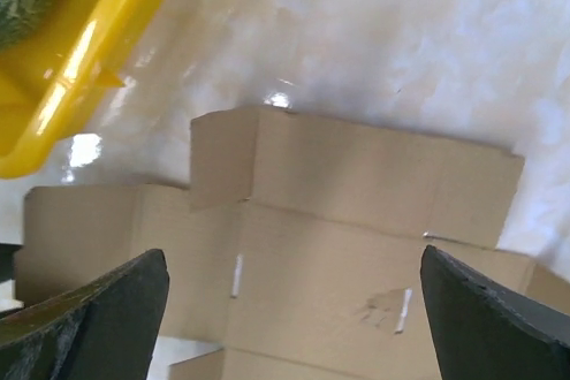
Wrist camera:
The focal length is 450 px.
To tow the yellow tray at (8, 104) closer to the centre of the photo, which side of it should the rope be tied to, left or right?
right
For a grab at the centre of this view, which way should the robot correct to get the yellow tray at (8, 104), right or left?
left
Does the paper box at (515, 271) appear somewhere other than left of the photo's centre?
yes
